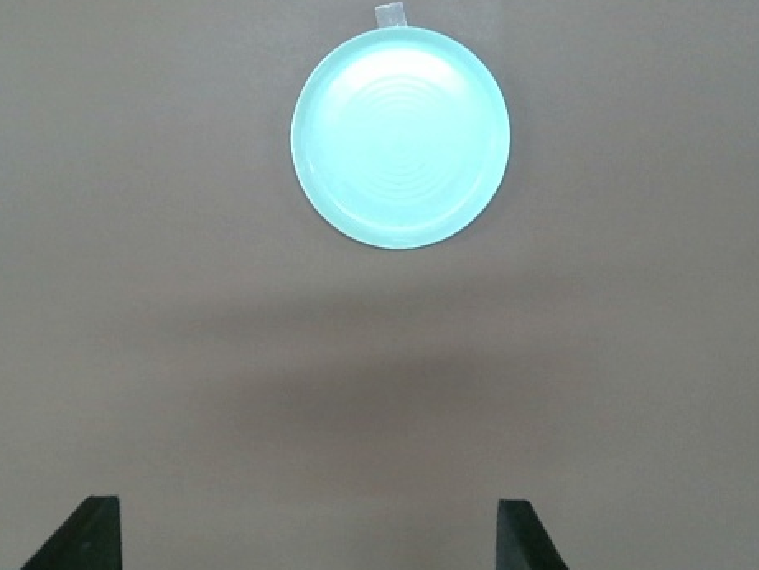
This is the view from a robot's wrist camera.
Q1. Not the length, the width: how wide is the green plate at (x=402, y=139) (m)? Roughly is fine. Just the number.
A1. 0.19

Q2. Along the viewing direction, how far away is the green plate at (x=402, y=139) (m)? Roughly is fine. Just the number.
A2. 0.55

